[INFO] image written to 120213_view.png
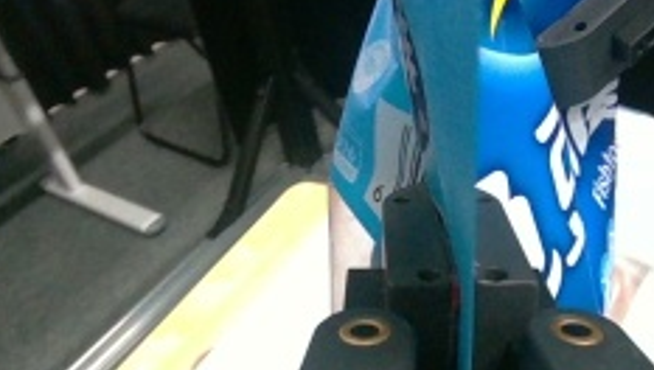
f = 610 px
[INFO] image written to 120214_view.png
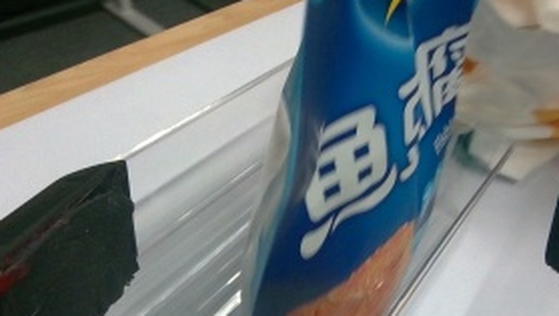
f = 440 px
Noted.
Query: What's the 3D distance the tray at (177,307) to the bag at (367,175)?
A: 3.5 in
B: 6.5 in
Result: B: 6.5 in
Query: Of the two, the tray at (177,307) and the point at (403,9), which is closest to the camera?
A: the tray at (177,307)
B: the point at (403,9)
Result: B: the point at (403,9)
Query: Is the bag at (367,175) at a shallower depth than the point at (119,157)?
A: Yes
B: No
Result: A: Yes
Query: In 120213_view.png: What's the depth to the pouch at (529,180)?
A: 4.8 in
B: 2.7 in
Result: A: 4.8 in
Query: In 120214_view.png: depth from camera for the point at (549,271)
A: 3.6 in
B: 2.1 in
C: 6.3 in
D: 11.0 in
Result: D: 11.0 in
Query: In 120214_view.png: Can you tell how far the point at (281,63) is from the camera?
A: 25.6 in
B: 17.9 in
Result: B: 17.9 in
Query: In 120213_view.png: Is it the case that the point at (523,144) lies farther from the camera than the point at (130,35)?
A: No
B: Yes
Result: A: No
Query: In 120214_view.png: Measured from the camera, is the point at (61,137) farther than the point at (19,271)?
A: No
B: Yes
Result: B: Yes
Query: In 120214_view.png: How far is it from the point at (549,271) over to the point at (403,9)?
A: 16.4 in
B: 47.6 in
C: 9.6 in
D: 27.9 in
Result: C: 9.6 in
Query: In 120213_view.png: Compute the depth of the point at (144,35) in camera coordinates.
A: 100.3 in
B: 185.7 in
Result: A: 100.3 in
